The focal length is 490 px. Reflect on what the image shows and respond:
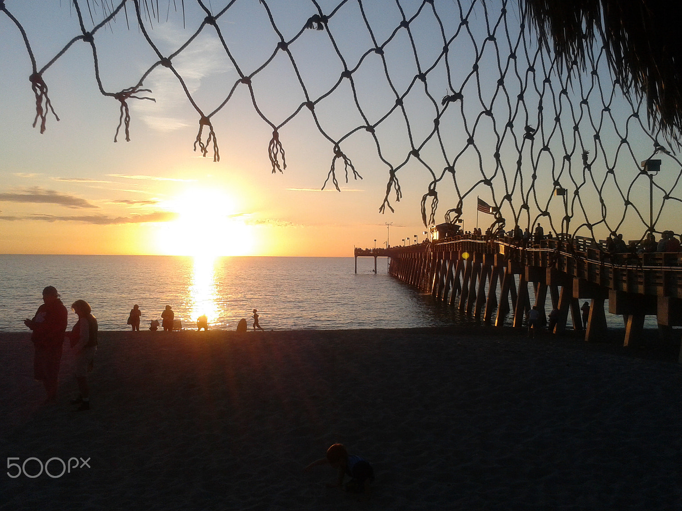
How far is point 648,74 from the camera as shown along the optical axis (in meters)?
2.19

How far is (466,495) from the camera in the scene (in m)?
5.03

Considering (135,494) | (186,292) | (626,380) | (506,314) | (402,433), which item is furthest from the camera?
(186,292)

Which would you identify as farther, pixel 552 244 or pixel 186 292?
pixel 186 292

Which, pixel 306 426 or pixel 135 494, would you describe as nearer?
pixel 135 494

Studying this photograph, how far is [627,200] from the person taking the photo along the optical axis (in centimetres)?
359

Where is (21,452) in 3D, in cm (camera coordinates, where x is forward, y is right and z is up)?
(588, -389, -241)

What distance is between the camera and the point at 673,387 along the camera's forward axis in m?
8.19

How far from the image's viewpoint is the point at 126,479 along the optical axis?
538 cm

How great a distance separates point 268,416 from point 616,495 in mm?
4501

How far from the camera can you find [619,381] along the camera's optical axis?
8.31 metres

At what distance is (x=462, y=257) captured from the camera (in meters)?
33.5

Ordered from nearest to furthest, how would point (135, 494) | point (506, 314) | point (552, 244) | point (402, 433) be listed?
point (135, 494), point (402, 433), point (552, 244), point (506, 314)

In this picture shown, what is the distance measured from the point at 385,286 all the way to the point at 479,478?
6964 centimetres

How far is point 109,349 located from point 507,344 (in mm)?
9153

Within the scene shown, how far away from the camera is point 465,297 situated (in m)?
33.8

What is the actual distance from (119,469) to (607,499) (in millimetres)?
5289

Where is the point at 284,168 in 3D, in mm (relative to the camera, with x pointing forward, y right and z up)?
(2067, -241, 372)

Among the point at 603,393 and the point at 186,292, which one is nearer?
the point at 603,393

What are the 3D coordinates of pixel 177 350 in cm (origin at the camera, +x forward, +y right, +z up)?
(1079, -365, -211)

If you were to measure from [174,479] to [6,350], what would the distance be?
7.57 metres

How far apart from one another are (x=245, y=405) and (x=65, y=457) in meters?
2.53

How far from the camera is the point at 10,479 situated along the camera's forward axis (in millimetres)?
5261
